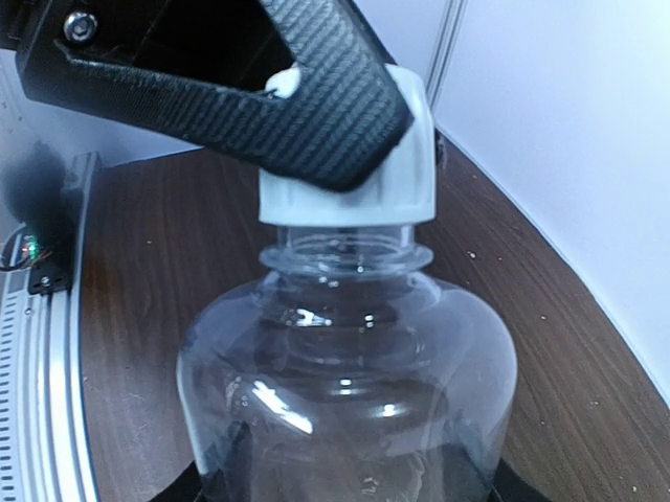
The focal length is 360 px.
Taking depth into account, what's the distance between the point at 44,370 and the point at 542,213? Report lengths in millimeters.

The estimated distance from the point at 542,213 to the point at 44,370 is 777 millimeters.

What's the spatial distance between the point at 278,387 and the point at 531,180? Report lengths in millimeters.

The 3D distance between the point at 278,387 and the point at 531,180 comes to 649 millimeters.

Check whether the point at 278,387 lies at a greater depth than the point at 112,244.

No.

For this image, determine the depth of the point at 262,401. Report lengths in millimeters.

The estimated depth of the point at 262,401 from the camera is 62 millimeters.

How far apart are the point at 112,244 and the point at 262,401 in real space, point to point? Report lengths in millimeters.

The Euclidean distance from the point at 112,244 to the point at 262,401 measures 458 millimeters.

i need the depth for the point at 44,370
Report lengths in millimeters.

Seen from the camera, the point at 44,370 lies at a depth of 281 millimeters.

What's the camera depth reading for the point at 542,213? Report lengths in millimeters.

The camera is separated from the point at 542,213 by 571 millimeters.

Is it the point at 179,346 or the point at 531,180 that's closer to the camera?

Of the point at 179,346 and the point at 531,180, nearest the camera position is the point at 179,346.

